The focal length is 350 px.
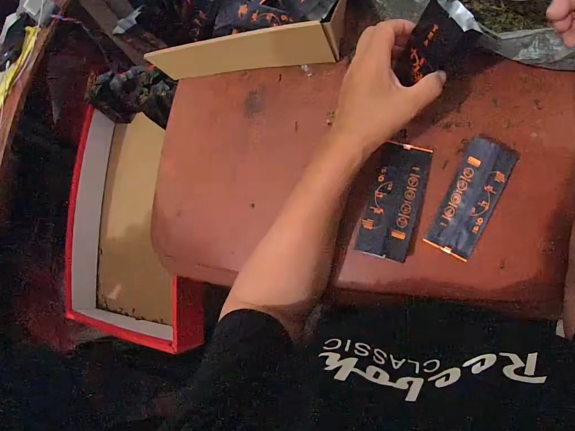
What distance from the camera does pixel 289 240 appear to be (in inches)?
13.32

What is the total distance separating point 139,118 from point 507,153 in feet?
2.438

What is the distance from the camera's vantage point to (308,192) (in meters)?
0.334

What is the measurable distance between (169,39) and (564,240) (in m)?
0.544

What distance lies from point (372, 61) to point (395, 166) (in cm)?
12.8

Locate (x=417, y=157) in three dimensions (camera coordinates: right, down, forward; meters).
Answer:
(0.145, -0.066, 0.365)

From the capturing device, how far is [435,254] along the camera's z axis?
0.350 m

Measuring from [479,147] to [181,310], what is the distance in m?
0.503

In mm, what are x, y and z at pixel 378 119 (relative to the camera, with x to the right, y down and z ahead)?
(79, -86, 294)

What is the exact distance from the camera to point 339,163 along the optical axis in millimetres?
315

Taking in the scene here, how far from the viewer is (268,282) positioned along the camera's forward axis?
0.340 meters

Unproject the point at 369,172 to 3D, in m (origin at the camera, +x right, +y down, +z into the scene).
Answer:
(0.092, -0.049, 0.380)

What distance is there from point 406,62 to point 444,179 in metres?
0.136

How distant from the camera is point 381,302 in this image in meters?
0.364

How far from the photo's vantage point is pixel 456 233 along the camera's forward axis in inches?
13.49

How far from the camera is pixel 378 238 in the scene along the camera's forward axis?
356 millimetres

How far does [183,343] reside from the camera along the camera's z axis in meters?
0.527

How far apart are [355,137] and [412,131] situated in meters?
0.108
